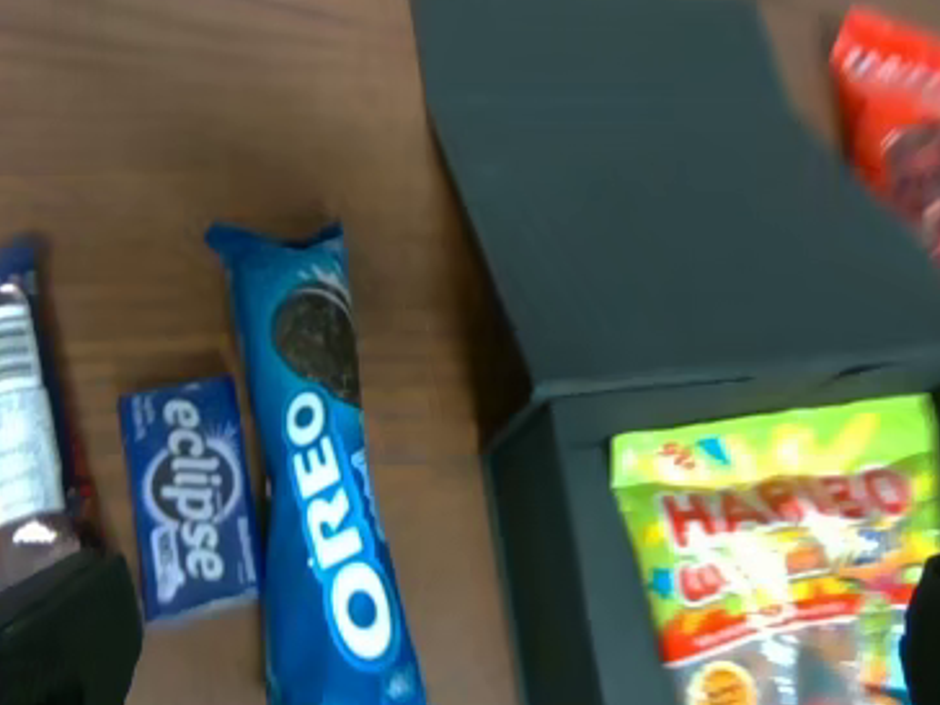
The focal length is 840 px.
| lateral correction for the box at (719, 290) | Right. |
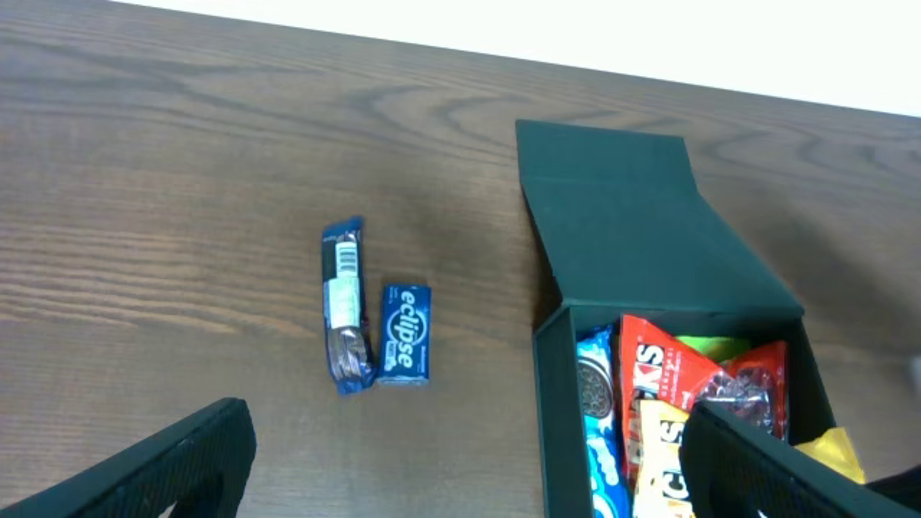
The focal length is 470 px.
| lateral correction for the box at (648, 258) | Right. |
